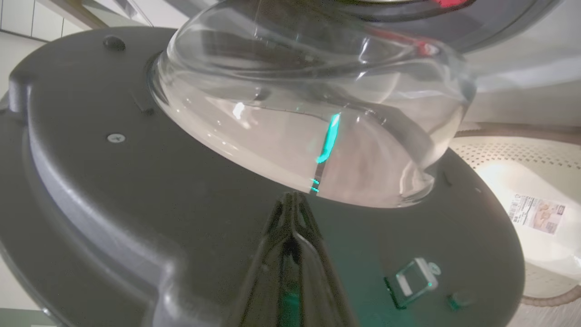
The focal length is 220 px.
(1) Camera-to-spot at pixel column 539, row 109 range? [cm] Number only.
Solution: 29.3
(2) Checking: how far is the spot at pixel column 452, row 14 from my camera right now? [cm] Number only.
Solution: 26.7
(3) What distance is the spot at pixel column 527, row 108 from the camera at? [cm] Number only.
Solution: 30.7
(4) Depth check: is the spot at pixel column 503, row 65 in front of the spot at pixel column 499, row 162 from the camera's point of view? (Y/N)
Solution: Y.
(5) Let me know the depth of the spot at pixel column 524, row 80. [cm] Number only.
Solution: 25.6
